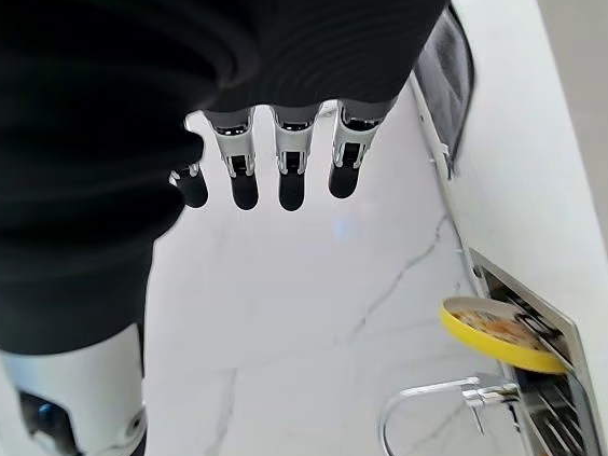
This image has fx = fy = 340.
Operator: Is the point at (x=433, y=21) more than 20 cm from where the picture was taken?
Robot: no
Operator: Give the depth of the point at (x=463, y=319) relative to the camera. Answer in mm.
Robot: The point at (x=463, y=319) sits about 500 mm away.
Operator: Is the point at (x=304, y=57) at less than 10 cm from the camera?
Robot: yes
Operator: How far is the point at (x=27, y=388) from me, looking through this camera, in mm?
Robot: Approximately 59 mm.
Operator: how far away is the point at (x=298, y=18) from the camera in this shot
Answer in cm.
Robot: Roughly 6.7 cm from the viewpoint.
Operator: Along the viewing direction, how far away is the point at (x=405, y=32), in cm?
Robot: That's 8.2 cm.
